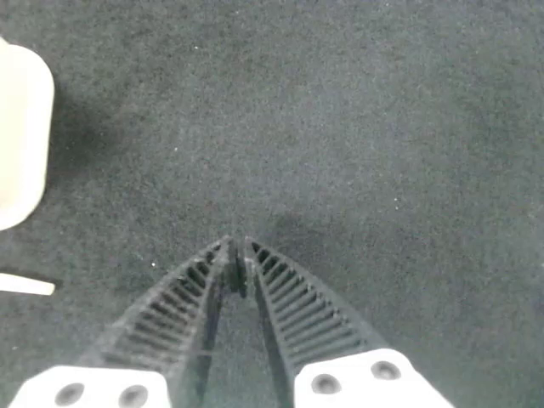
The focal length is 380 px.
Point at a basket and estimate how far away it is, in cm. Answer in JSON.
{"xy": [19, 135], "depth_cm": 14.3}
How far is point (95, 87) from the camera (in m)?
0.15
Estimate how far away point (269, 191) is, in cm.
14.6
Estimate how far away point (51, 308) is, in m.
0.14
